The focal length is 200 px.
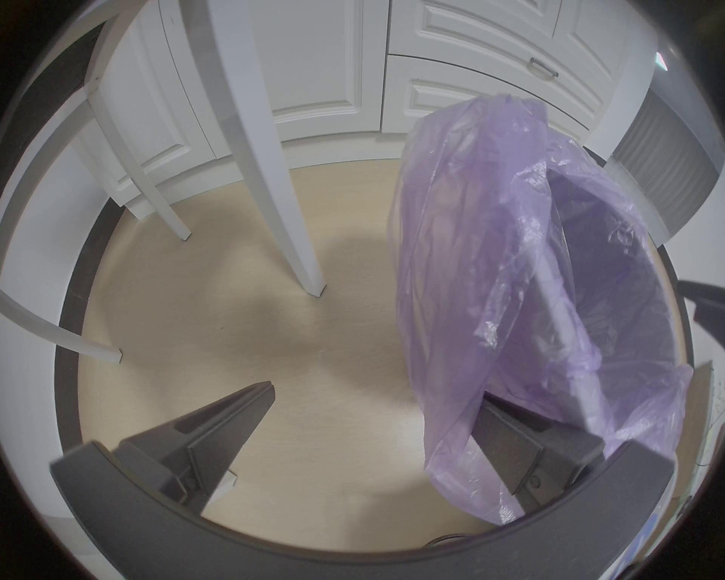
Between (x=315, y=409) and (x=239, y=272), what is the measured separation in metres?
0.266

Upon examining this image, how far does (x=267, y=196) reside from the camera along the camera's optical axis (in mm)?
127

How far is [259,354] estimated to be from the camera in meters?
0.265

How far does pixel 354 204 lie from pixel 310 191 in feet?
0.364

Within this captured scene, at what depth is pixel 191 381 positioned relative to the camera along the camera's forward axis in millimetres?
238

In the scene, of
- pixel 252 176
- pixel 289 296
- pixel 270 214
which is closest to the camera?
pixel 252 176

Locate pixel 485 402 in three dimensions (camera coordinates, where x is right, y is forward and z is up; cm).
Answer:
(5.2, 6.7, -4.7)

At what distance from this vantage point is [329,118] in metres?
0.338

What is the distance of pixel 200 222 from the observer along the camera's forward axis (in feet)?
1.240

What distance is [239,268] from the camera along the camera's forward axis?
0.325 meters

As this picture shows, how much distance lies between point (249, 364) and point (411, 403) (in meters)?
0.241

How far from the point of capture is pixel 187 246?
13.76 inches

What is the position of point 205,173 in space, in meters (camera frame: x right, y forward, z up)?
(-0.409, 0.377, 0.306)

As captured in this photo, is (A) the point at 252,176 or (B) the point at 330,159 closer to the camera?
(A) the point at 252,176

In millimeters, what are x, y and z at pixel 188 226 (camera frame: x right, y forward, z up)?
(-436, 375, 162)

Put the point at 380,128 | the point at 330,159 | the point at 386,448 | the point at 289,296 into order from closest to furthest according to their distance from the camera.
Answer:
the point at 386,448 < the point at 289,296 < the point at 380,128 < the point at 330,159

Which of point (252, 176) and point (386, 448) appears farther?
point (386, 448)

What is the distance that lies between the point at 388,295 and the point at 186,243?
18.42 inches

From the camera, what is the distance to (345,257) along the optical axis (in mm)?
337

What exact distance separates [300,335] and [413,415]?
0.199 metres

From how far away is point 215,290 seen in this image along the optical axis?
0.306 m

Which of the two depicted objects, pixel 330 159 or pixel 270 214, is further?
pixel 330 159

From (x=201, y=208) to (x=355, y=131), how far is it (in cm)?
43.5
